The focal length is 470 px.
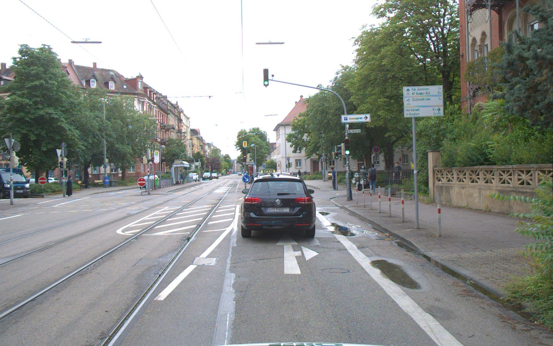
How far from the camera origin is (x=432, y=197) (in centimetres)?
1875

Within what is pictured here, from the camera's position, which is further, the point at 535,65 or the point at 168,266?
the point at 535,65

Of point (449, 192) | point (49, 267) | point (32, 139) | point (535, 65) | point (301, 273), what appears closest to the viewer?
point (301, 273)

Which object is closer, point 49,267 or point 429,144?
point 49,267

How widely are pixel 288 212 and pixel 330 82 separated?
32.9 m

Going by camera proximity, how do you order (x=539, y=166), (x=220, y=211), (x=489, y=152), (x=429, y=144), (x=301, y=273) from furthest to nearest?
(x=429, y=144) > (x=220, y=211) > (x=489, y=152) > (x=539, y=166) > (x=301, y=273)

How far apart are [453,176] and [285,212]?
30.5 feet

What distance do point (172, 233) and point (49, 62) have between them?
38993mm

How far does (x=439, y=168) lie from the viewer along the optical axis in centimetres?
1813

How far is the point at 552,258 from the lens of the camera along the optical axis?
15.1ft

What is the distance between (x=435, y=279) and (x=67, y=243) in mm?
8146

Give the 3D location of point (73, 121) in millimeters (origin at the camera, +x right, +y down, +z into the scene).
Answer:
(-22390, -4989, 50281)

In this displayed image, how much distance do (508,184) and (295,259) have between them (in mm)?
8137

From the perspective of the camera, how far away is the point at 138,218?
16647mm

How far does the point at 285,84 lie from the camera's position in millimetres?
23834

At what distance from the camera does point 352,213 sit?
1807 centimetres

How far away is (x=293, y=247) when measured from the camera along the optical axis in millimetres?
9940

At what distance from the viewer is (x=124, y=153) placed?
61039 mm

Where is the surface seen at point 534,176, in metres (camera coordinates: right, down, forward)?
(6.72, 0.17, 12.33)

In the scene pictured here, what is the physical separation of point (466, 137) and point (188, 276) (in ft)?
41.0

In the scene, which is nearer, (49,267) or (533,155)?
(49,267)

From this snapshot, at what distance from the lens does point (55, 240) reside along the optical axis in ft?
37.4

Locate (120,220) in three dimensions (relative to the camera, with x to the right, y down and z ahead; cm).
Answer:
(-568, 169, 1646)
